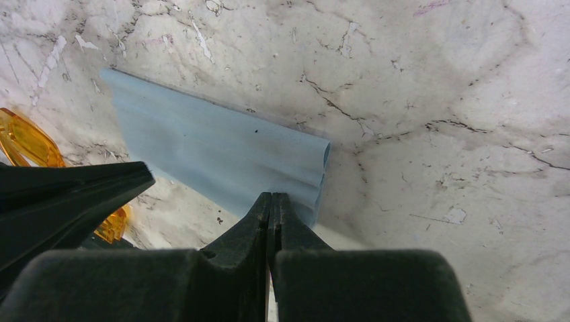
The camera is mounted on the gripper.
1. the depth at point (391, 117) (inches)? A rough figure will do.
roughly 4 in
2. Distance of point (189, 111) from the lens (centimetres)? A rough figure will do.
roughly 15 cm
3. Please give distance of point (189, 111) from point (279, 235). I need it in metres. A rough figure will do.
roughly 0.09 m
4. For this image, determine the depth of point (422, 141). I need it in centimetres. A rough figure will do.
roughly 11 cm
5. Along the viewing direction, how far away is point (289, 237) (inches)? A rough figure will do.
roughly 3 in
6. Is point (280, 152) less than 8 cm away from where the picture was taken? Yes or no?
no
